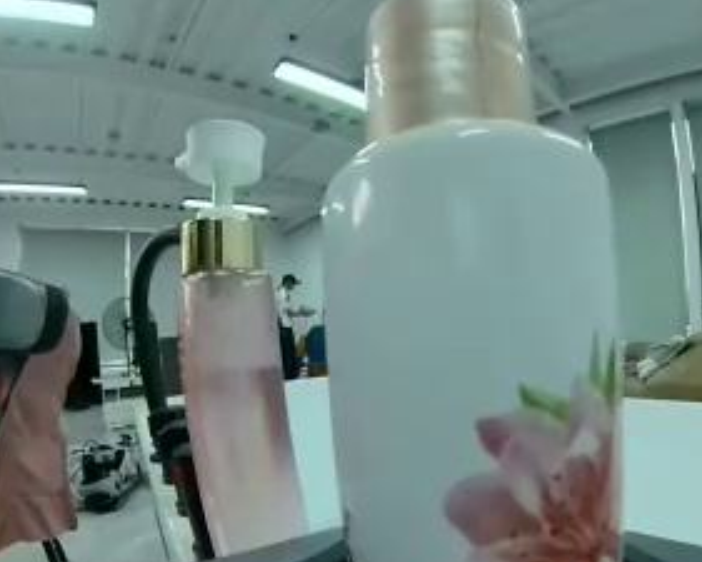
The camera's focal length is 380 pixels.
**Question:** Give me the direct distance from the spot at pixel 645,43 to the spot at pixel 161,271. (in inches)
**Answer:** Roughly 269.6in.

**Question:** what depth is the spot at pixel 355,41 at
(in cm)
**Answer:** 280.0cm.

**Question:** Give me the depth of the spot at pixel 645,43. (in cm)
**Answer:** Estimated at 214.7cm.

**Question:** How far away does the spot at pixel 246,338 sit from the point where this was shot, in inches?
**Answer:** It's roughly 6.4in from the lens.

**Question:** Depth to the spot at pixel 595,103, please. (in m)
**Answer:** Somewhere near 2.892m.

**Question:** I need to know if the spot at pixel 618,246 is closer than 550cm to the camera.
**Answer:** Yes

